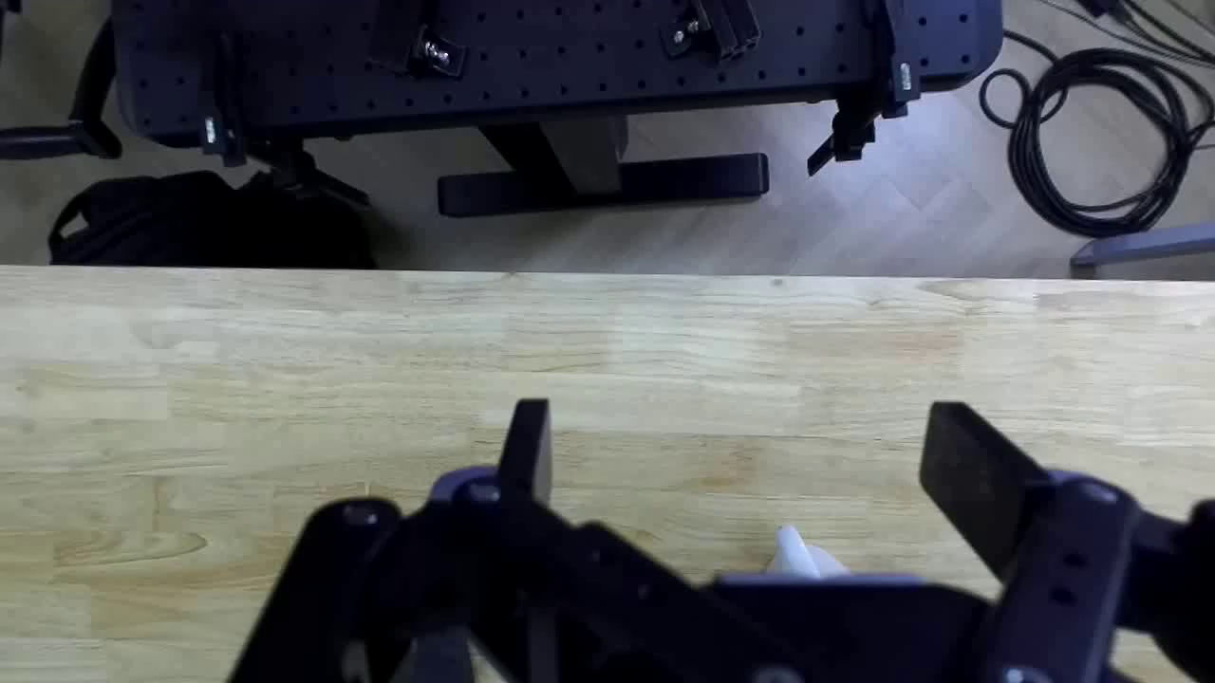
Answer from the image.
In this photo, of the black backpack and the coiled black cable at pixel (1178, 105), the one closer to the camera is the black backpack.
